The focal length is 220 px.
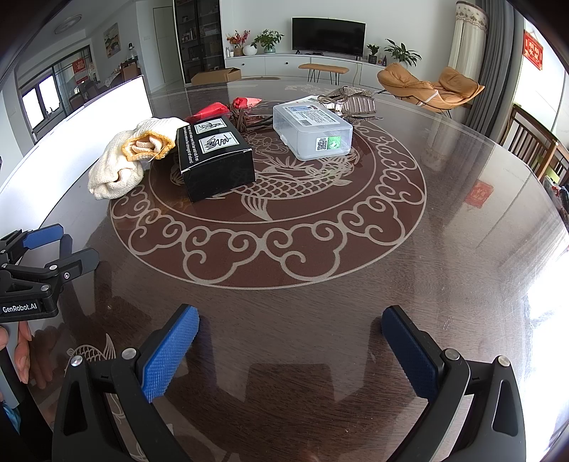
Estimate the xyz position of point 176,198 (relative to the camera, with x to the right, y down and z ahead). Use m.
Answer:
(-0.100, -0.041, 0.174)

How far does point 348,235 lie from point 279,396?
11.0 cm

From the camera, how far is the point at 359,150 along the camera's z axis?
21.9 cm

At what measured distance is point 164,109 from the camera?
363 mm

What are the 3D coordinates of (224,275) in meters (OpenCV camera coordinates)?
(-0.039, 0.020, 0.130)

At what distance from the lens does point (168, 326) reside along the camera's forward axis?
0.082 meters

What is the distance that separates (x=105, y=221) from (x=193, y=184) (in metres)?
0.111

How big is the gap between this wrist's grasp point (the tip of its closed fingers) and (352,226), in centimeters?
7.1

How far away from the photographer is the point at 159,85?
2.990m

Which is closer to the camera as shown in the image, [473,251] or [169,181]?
[473,251]

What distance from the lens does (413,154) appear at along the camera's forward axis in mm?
225

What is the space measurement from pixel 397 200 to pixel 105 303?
24.9cm

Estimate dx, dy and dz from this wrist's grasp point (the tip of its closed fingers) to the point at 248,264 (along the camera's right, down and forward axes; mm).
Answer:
(-26, -24, 6)

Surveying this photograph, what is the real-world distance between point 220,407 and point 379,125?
361mm

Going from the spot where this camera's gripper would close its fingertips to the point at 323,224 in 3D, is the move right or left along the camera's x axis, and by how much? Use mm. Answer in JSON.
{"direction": "right", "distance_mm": 24}

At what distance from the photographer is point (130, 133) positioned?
0.190 meters

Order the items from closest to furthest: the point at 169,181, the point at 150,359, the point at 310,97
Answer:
the point at 150,359 → the point at 169,181 → the point at 310,97

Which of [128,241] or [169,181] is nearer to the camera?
[128,241]

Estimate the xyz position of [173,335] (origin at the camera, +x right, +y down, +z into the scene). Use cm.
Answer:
(-5.0, 4.0, 7.9)

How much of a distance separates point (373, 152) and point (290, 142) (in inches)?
3.75

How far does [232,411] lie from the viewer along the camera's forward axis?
8.4 centimetres

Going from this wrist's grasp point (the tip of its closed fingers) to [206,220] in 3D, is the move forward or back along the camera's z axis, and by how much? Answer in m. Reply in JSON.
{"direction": "forward", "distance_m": 0.028}

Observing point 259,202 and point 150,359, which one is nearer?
point 150,359

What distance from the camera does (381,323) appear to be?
112 mm

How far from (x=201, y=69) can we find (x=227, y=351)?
12.334 ft

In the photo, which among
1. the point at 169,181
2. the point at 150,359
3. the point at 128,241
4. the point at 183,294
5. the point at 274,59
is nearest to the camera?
the point at 150,359

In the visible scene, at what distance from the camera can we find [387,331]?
0.332 ft
